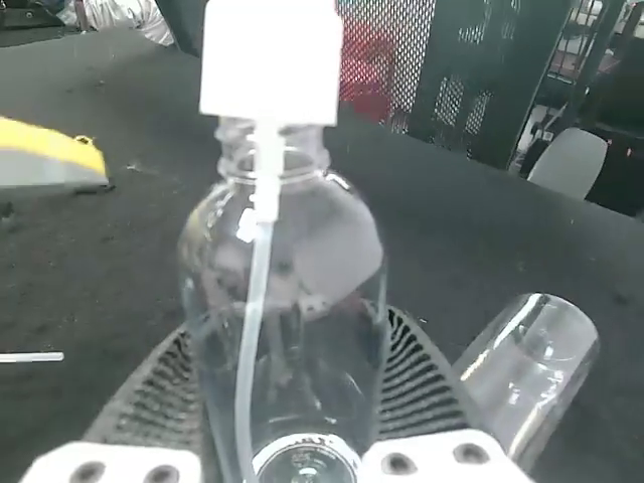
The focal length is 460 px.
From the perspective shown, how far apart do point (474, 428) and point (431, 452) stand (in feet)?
0.046

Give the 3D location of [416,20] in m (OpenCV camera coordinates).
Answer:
(0.091, -0.198, 0.418)

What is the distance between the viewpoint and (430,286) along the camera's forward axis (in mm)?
246

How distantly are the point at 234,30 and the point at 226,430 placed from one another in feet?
0.345

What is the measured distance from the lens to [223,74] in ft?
0.319

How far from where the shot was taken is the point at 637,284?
26.3cm

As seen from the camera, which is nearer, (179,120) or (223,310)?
(223,310)

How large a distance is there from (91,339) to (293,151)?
0.491ft

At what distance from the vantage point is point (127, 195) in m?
0.280

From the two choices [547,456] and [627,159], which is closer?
[547,456]

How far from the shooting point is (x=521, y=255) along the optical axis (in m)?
0.272

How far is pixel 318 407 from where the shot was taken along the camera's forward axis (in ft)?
0.432

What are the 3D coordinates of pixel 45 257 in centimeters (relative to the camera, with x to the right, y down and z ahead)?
(-14.0, 1.0, 23.8)

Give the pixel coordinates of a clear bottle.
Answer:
[293, 243]

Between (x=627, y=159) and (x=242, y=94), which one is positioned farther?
(x=627, y=159)

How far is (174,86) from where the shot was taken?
1.340 feet

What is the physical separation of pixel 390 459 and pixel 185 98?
0.358 metres

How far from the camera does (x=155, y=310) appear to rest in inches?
8.59
